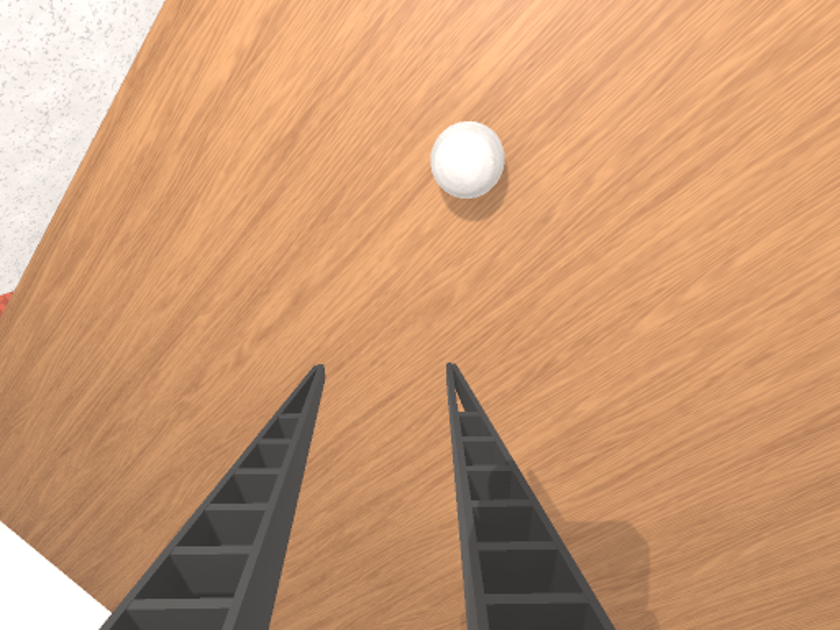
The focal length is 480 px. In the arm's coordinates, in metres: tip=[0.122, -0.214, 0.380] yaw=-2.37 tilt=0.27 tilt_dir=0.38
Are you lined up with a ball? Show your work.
Ball: at (466, 159)
Spot straight below the gripper: (487, 205)
Gap right in the picture ~ -0.010 m
Gap up in the picture ~ 0.042 m
Picture right, in the arm's axes = (cos(yaw), sin(yaw)) = (cos(-2.37), sin(-2.37)) = (-0.717, -0.697)
Picture up, in the arm's axes = (-sin(yaw), cos(yaw)) = (0.697, -0.717)
Move = gap right * picture right + gap up * picture up = -0.010 * (-0.717, -0.697) + 0.042 * (0.697, -0.717) = (0.036, -0.023) m
Goal = tip + move = (0.122, -0.214) + (0.036, -0.023) = (0.158, -0.237) m
Distance to move = sqrt(0.036**2 + (-0.023)**2) = 0.043 m
Lined up (within 0.02 m)? 0.043 >= 0.02, so no
